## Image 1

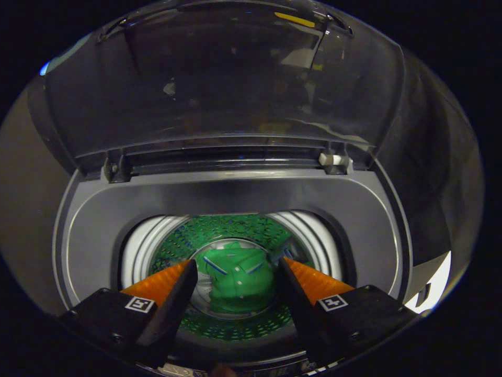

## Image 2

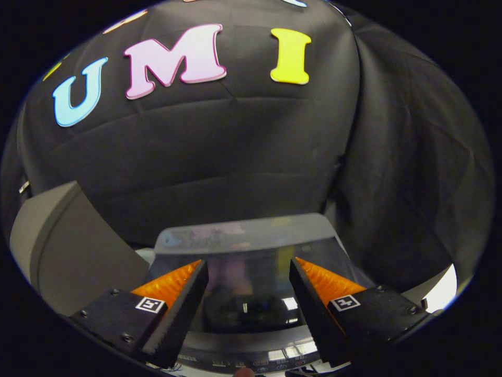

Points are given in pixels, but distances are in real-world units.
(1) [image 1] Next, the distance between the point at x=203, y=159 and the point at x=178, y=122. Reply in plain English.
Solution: The Euclidean distance from the point at x=203, y=159 to the point at x=178, y=122 measures 49 millimetres.
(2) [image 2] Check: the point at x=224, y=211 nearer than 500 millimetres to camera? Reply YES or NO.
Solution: NO
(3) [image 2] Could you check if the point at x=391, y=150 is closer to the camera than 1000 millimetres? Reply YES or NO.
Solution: YES
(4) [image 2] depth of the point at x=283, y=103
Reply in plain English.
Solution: The image puts the point at x=283, y=103 at a depth of 487 millimetres.
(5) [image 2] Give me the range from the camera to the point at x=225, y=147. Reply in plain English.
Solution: Relative to the camera, the point at x=225, y=147 sits at a depth of 556 millimetres.
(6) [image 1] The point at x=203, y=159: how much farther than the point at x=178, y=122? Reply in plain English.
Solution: Depth-wise, the point at x=203, y=159 exceeds the point at x=178, y=122 by 29 millimetres.
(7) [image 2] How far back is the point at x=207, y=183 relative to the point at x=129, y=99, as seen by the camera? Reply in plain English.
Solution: The depth gap between the point at x=129, y=99 and the farther point at x=207, y=183 is 274 millimetres.
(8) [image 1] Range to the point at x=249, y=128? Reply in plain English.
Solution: The estimated depth of the point at x=249, y=128 from the camera is 148 millimetres.
